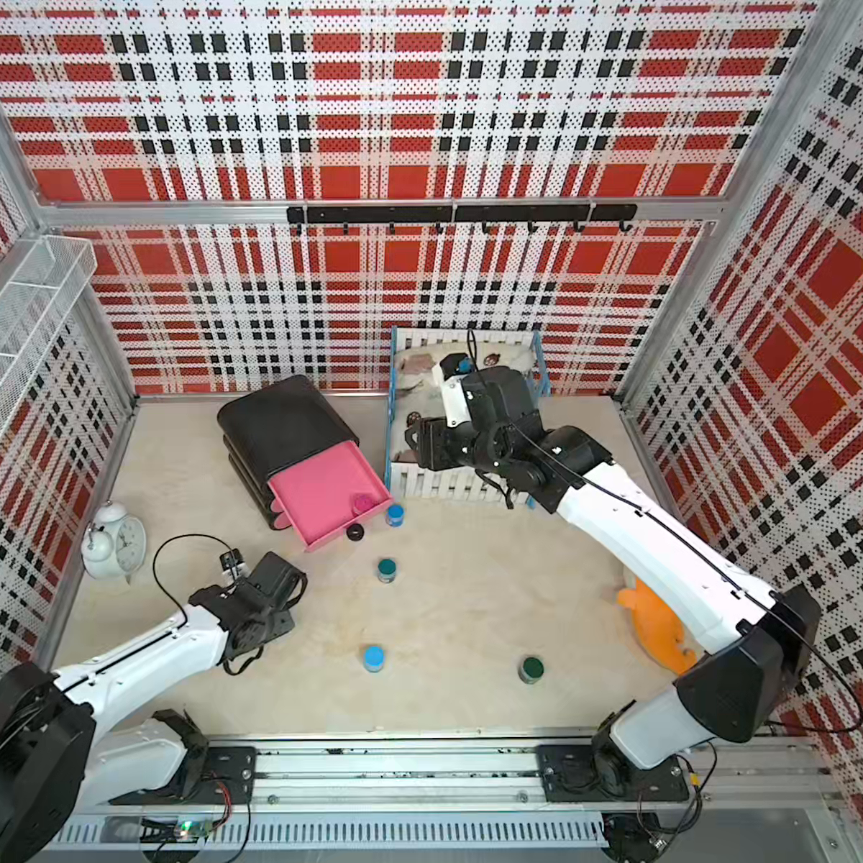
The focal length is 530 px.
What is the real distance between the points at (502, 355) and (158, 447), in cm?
76.5
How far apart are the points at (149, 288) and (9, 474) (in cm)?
44.7
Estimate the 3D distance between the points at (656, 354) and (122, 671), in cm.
115.6
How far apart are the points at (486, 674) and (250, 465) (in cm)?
51.9
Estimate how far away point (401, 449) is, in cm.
104.7
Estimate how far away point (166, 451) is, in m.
1.15
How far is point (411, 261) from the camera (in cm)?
102.4
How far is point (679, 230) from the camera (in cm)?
96.4
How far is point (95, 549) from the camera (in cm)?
85.2
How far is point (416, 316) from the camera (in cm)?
113.0
